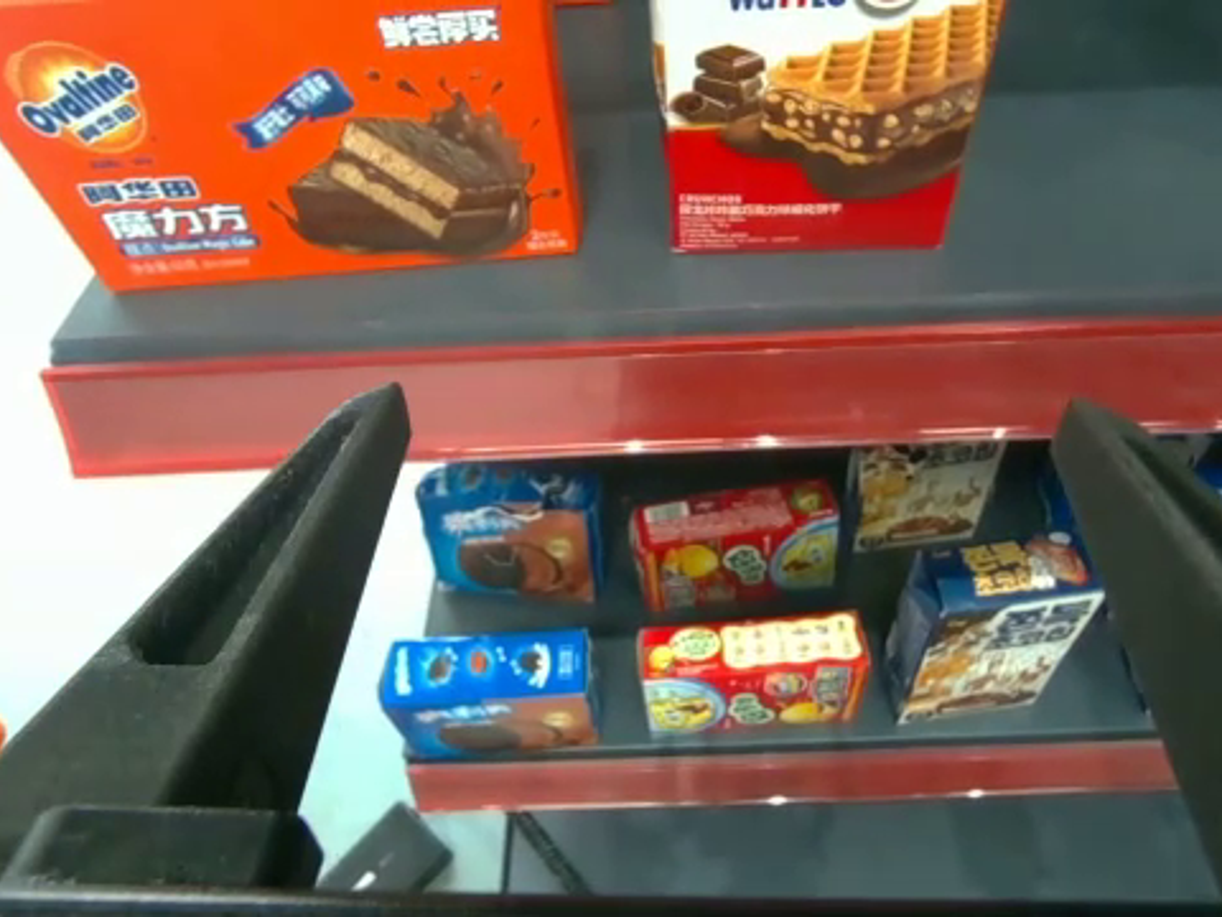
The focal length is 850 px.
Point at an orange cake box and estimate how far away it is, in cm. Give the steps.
Pixel: (268, 128)
Endpoints: (3, 145), (568, 145)
Apparent span = 568 − 3 = 565 px
Physical span ≈ 17.4 cm
Distance from the camera = focal length × physical span ÷ apparent span = 850 × 17.4 ÷ 565 = 26.2 cm
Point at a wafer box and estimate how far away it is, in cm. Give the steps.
Pixel: (831, 115)
Endpoints: (665, 126), (971, 126)
Apparent span = 971 − 665 = 306 px
Physical span ≈ 9.3 cm
Distance from the camera = focal length × physical span ÷ apparent span = 850 × 9.3 ÷ 306 = 25.8 cm
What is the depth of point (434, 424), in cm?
28.5
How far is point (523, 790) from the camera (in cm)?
59.7
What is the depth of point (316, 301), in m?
0.289
